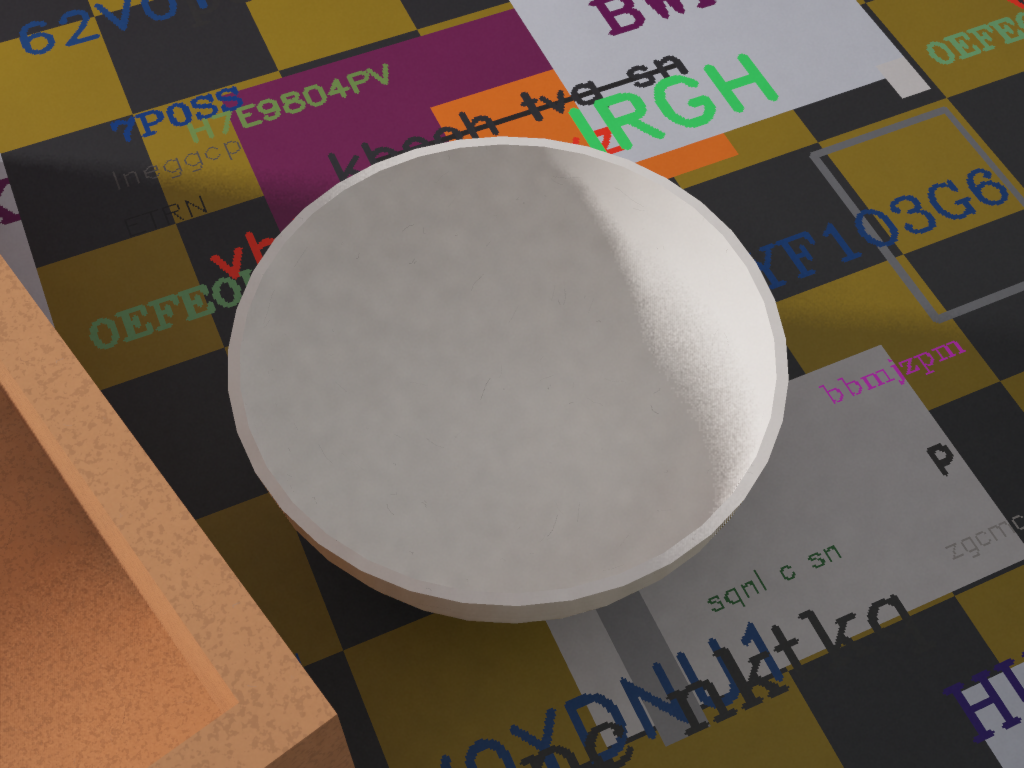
Say the depth of point (x=373, y=68).
A. 18.0 in
B. 35.2 in
=> A
Which one is closer to the lens, the bowl @ (x=507, y=377) or point (x=162, y=697), in this image?
A. the bowl @ (x=507, y=377)
B. point (x=162, y=697)
=> B
Distance between point (x=628, y=554) and the bowl @ (x=507, y=377) please
A. 1.4 in
B. 2.9 in
C. 0.3 in
D. 0.7 in
=> B
